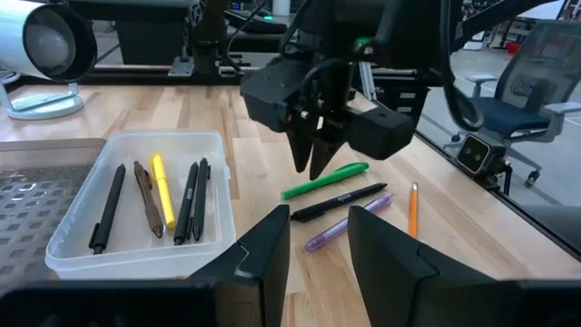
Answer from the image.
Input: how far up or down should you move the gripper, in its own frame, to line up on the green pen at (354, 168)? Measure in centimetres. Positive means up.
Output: -8.8
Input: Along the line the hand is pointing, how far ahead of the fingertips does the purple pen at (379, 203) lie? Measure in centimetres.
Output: 20.8
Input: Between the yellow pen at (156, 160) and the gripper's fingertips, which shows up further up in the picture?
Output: the yellow pen at (156, 160)
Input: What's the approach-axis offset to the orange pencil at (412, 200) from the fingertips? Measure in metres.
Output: 0.220
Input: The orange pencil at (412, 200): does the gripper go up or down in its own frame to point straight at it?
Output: down
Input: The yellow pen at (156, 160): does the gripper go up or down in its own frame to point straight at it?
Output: down
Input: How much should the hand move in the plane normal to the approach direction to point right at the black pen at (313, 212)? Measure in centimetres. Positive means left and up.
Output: [-1.2, -10.7]
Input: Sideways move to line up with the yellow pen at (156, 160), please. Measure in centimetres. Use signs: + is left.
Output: +18.0
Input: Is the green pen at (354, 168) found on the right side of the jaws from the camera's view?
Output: yep
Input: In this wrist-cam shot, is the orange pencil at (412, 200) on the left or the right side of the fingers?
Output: right
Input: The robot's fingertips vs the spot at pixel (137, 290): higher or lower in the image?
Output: higher
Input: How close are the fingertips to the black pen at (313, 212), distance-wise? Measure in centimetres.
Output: 22.6
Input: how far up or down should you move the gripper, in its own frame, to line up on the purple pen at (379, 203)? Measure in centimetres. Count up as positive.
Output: -10.2
